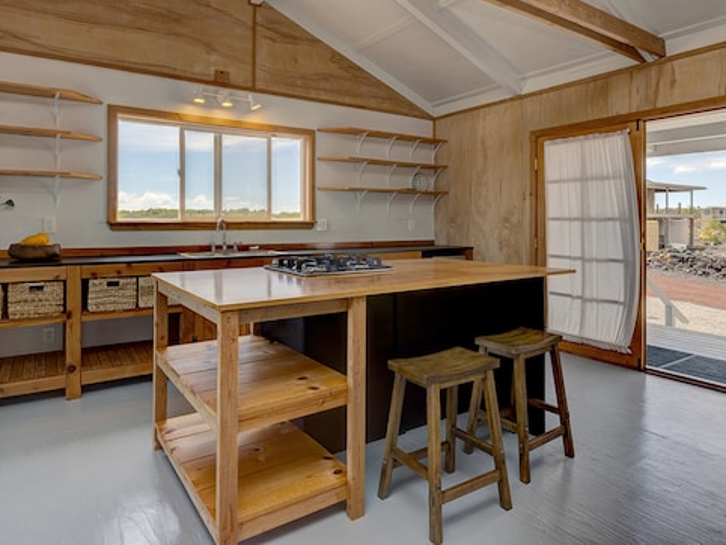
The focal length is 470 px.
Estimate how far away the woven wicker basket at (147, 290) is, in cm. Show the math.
Opposite edges: (146, 276), (145, 308)
Actual size ~ 22.4 cm
Apparent size = sqrt((146 - 145)**2 + (308 - 276)**2) = 32 px
Depth = focal length * actual size / apparent size = 470 * 22.4 / 32 = 329.0 cm
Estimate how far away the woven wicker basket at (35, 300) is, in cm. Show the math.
Opposite edges: (6, 302), (65, 298)
Actual size ~ 37.1 cm
Apparent size = sqrt((65 - 6)**2 + (302 - 298)**2) = 59 px
Depth = focal length * actual size / apparent size = 470 * 37.1 / 59 = 295.5 cm
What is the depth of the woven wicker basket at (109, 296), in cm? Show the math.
Opposite edges: (86, 295), (137, 293)
Actual size ~ 34.9 cm
Apparent size = sqrt((137 - 86)**2 + (295 - 293)**2) = 51 px
Depth = focal length * actual size / apparent size = 470 * 34.9 / 51 = 321.6 cm
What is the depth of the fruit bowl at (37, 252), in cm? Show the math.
Opposite edges: (7, 252), (61, 253)
Actual size ~ 34.6 cm
Apparent size = sqrt((61 - 7)**2 + (253 - 252)**2) = 54 px
Depth = focal length * actual size / apparent size = 470 * 34.6 / 54 = 301.1 cm
